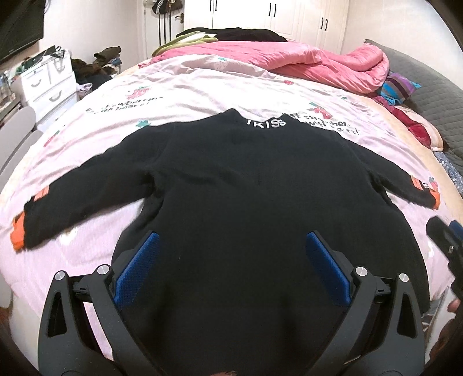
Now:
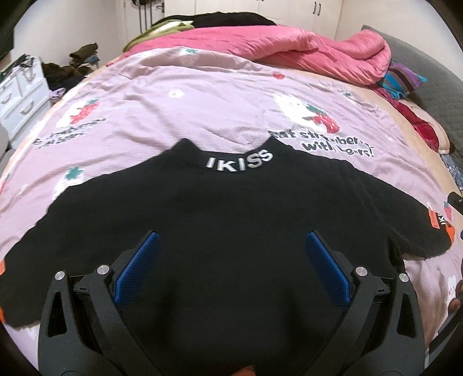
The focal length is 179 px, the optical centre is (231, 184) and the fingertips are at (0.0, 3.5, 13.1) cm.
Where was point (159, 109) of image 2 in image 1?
[207, 94]
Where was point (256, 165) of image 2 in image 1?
[276, 126]
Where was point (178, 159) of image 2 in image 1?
[230, 118]
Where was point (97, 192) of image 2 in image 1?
[174, 129]
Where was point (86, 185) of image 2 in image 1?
[163, 126]
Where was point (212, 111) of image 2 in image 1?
[243, 99]
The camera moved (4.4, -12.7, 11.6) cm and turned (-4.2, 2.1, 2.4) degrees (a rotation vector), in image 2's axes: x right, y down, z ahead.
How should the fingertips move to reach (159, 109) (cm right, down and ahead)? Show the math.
Same point in image 1: (207, 94)
Lens distortion: too large to triangulate
Estimated depth ≈ 29.1 cm
Right of the camera ≈ -13.3 cm
Down from the camera ≈ -13.8 cm
Offset = (right, down, depth) - fingertips = (-13.3, -13.8, 29.1) - (0.0, 3.5, 13.1) = (-13.3, -17.3, 16.0) cm
Between the fingers? no
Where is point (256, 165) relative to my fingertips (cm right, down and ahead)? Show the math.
Same point in image 1: (276, 126)
Lens distortion: too large to triangulate
Estimated depth ≈ 23.2 cm
Right of the camera = (x - centre x) × depth / focal length = (256 - 231) × 23.2 / 179 = 3.2 cm
Down from the camera = (y - centre y) × depth / focal length = (165 - 184) × 23.2 / 179 = -2.5 cm
Offset = (right, down, depth) - fingertips = (3.2, -2.5, 23.2) - (0.0, 3.5, 13.1) = (3.2, -6.0, 10.1) cm
Between the fingers? no
